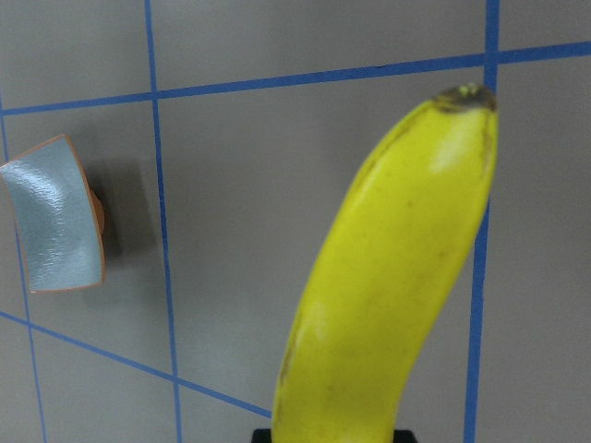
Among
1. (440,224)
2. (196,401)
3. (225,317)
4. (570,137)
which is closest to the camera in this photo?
(440,224)

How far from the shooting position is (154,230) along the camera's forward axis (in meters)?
0.59

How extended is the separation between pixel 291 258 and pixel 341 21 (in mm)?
250

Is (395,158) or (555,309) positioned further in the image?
(555,309)

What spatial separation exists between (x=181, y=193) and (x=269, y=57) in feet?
0.69

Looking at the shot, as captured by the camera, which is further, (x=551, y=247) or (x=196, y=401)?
(x=196, y=401)

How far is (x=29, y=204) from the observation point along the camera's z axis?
0.66 m

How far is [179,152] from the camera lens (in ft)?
1.79

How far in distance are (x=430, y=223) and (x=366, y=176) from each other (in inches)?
0.79

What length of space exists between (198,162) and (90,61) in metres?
0.24

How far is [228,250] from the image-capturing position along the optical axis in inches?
20.78

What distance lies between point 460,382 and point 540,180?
19.9 centimetres

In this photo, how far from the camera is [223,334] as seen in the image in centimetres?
55.4

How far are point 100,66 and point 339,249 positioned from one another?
0.61 m

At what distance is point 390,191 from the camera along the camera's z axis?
104mm

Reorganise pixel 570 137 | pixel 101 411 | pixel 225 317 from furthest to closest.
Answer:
pixel 101 411
pixel 225 317
pixel 570 137

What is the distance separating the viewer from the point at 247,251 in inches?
20.17

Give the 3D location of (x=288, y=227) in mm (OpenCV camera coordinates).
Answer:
(-8, 8, 476)

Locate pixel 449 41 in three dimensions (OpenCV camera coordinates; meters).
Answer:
(0.130, -0.151, 0.361)

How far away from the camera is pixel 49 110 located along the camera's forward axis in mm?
681

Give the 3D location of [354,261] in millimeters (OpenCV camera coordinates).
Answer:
(15, 10, 107)

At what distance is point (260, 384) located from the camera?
535mm

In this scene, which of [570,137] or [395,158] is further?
[570,137]
